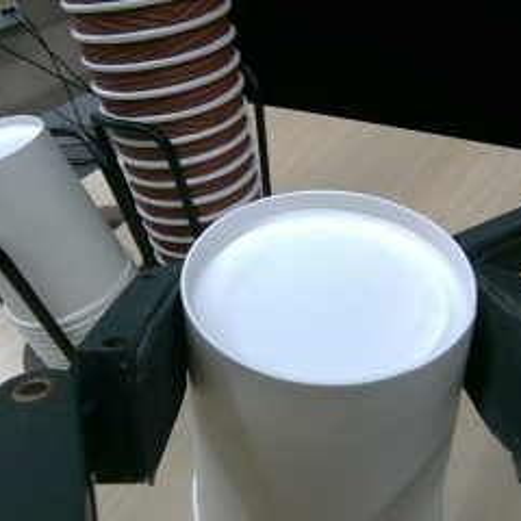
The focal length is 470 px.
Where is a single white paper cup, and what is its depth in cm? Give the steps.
Location: (324, 326)
Edges: (189, 356), (465, 356)
Apparent size = 465 - 189 = 276 px
Real size ≈ 4.8 cm
Distance from the camera = focal length · real size / apparent size = 470 · 4.8 / 276 = 8.2 cm
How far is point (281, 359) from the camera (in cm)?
7.8
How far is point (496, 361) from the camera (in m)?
0.084
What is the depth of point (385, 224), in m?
0.102
